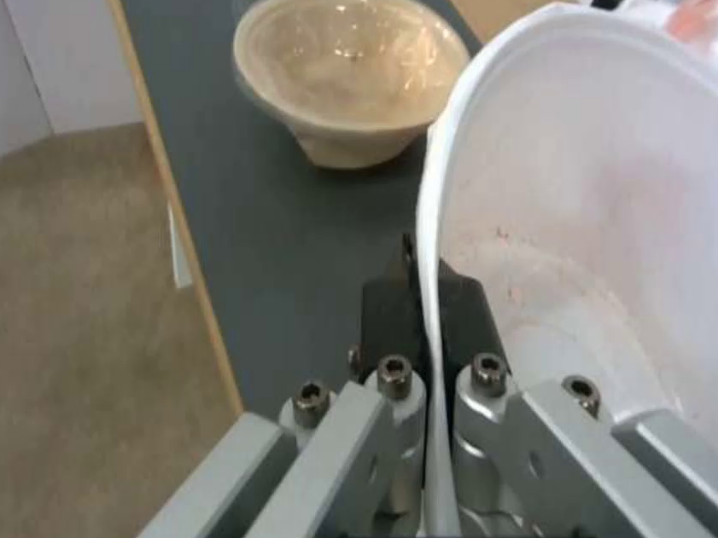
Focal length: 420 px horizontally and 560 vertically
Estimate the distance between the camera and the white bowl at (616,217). From the lens, the white bowl at (616,217) is about 184 mm away.
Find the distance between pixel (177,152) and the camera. From the viewpoint of this photo, pixel (177,152) is 360 mm away.
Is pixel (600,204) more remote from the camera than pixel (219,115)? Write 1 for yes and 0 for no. 0
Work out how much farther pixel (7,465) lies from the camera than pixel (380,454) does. The depth offset of pixel (7,465) relative to pixel (380,454) is 783 mm.
